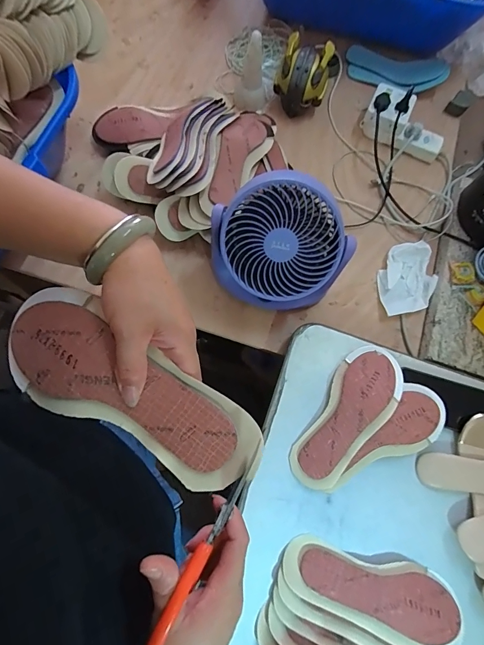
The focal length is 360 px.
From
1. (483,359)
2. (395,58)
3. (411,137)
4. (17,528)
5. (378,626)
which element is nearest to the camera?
(17,528)

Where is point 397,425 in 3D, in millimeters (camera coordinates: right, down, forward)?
(231, 153, 528)

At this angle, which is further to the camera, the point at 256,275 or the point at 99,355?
the point at 256,275

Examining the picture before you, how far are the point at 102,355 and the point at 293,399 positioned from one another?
0.356 m

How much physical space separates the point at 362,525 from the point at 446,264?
1.585ft

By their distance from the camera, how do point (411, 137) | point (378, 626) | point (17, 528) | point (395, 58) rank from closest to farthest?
point (17, 528) → point (378, 626) → point (411, 137) → point (395, 58)

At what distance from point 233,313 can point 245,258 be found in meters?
0.160

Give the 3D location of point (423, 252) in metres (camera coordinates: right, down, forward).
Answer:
(0.350, -0.134, 0.686)

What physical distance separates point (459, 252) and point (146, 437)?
0.665 meters

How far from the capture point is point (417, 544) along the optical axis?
524mm

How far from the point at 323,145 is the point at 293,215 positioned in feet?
1.263

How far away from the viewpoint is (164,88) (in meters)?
0.800

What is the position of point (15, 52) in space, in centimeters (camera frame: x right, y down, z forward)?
(-27.6, -33.0, 44.3)

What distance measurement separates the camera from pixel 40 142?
536 mm

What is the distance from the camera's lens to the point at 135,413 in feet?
0.957

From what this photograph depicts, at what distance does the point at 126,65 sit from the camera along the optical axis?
79.5 cm

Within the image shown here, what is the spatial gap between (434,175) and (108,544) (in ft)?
2.816

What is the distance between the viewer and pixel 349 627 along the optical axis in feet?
1.496

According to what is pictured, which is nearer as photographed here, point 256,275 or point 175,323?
point 175,323

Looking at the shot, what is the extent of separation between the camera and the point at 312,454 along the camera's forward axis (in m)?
0.529

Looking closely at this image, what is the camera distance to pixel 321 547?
50.7cm

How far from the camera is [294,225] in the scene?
492mm

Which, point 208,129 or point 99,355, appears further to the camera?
point 208,129
